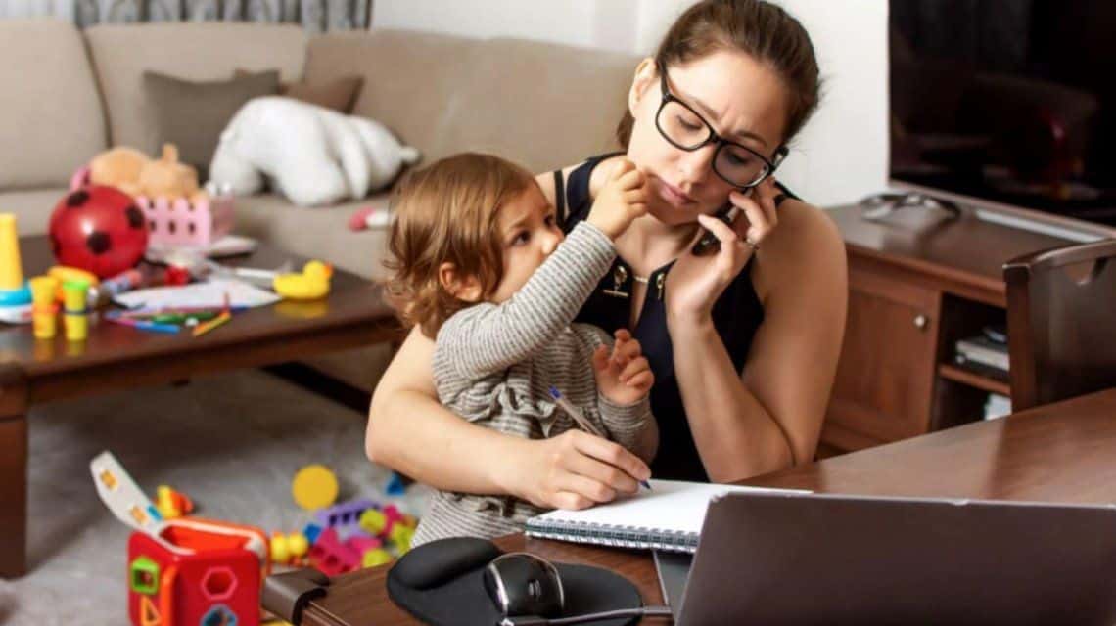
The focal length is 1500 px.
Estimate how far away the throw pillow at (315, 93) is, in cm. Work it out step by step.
Opposite edges: (278, 83), (357, 103)
Actual span ≈ 23.9 cm
Span in pixels = sqrt((357 - 278)^2 + (103 - 83)^2) = 81 px
Distance = focal length * actual span / span in pixels = 1500 * 23.9 / 81 = 442.6 cm
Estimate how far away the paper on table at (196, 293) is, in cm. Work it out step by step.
Opposite edges: (113, 300), (280, 297)
Actual span ≈ 33.7 cm
Span in pixels = sqrt((280 - 113)^2 + (300 - 297)^2) = 167 px
Distance = focal length * actual span / span in pixels = 1500 * 33.7 / 167 = 302.7 cm
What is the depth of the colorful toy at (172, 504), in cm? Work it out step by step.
Opposite edges: (155, 502), (193, 502)
Actual span ≈ 7.5 cm
Span in pixels = 193 - 155 = 38 px
Distance = focal length * actual span / span in pixels = 1500 * 7.5 / 38 = 296.1 cm
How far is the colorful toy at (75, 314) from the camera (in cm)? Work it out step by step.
Opposite edges: (75, 279), (75, 342)
Actual span ≈ 11.8 cm
Span in pixels = 342 - 279 = 63 px
Distance = focal length * actual span / span in pixels = 1500 * 11.8 / 63 = 281.0 cm
